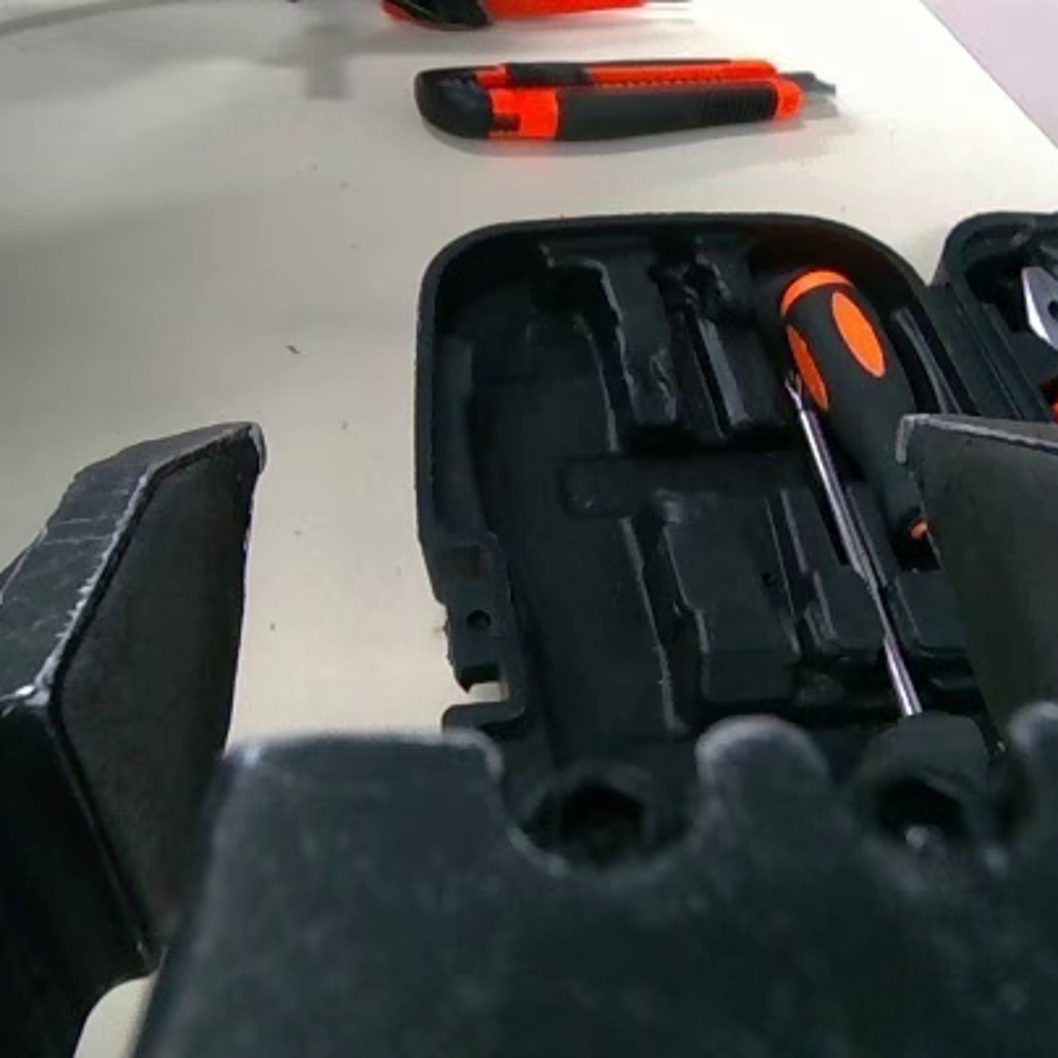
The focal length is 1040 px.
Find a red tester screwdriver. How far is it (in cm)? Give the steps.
Pixel: (635, 95)
Endpoints: (420, 105), (808, 95)
Size in pixels = √((808 - 420)² + (105 - 95)²) = 388 px
Real size ≈ 14.2 cm
Depth = focal length · real size / size in pixels = 1040 · 14.2 / 388 = 38.1 cm
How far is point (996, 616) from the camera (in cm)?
8.6
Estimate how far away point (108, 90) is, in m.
0.35
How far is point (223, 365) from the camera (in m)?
0.28
